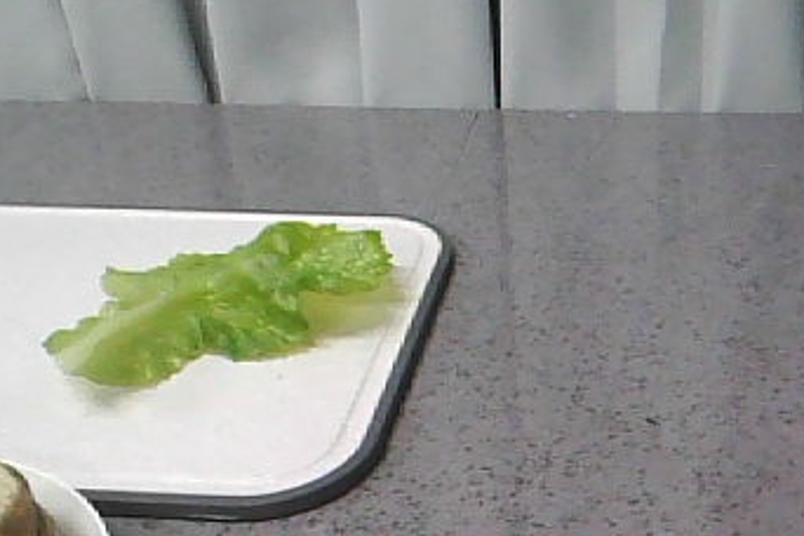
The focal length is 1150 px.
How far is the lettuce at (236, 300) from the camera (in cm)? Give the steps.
Physical span ≈ 14.9 cm
Edges: (50, 352), (390, 258)
Span in the image = √((390 - 50)² + (352 - 258)²) = 353 px
Depth = focal length × physical span / span in the image = 1150 × 14.9 / 353 = 48.5 cm
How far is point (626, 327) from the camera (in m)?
0.528
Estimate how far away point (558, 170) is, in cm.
68.4
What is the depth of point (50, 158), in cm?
70.9
